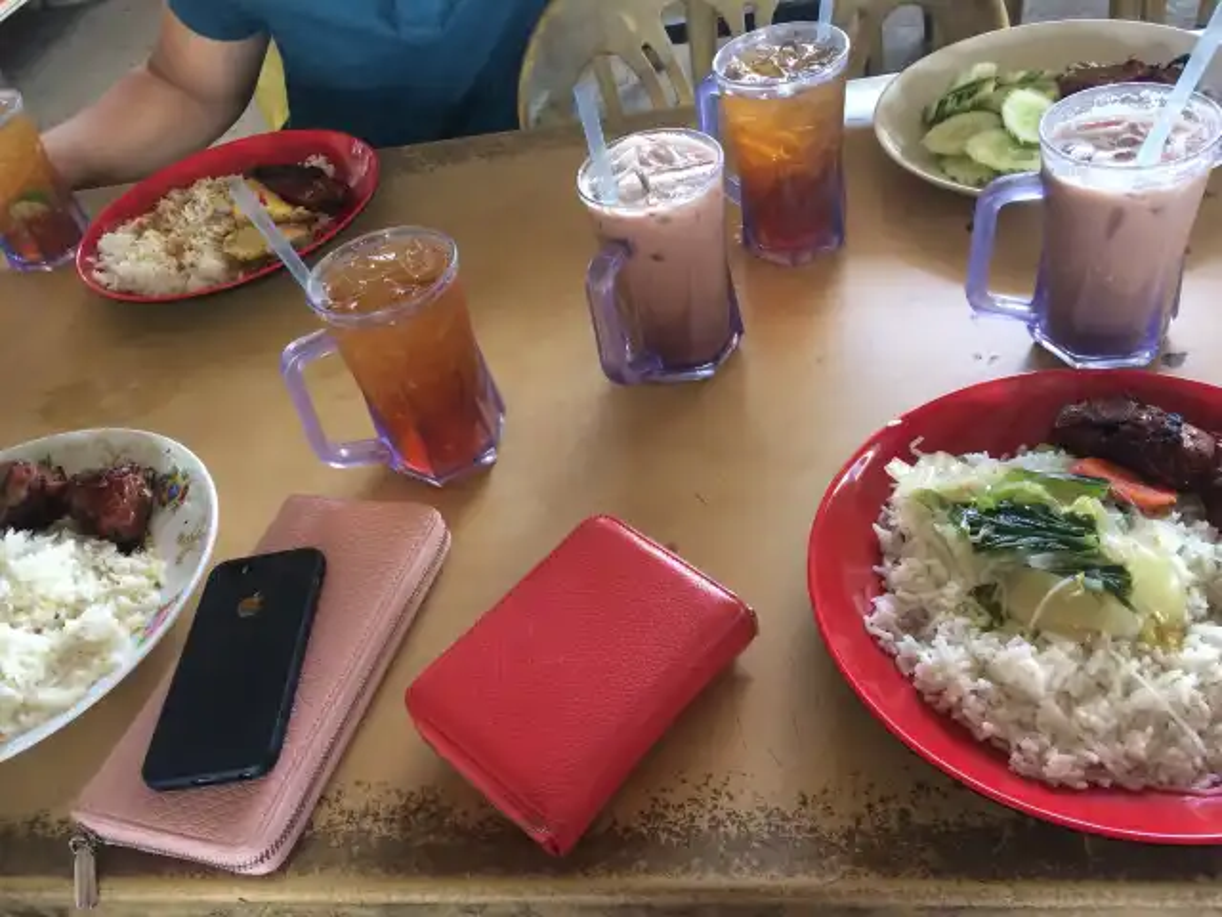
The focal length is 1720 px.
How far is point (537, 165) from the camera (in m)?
1.114
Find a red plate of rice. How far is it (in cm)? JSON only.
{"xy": [191, 237], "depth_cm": 108.1}
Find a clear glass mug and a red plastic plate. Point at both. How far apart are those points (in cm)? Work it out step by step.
Clear glass mug: at (1100, 235), depth ≈ 83.7 cm
Red plastic plate: at (226, 165), depth ≈ 116.6 cm
Gap across the image ≈ 50.7 cm
Depth gap = 116.6 − 83.7 = 32.9 cm
Straight-line distance = √(gap across the image² + depth gap²) = √(50.7² + 32.9²) = 60.4 cm
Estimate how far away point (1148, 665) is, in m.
0.734
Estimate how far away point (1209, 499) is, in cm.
78.5
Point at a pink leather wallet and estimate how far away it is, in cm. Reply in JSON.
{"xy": [321, 707], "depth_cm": 78.1}
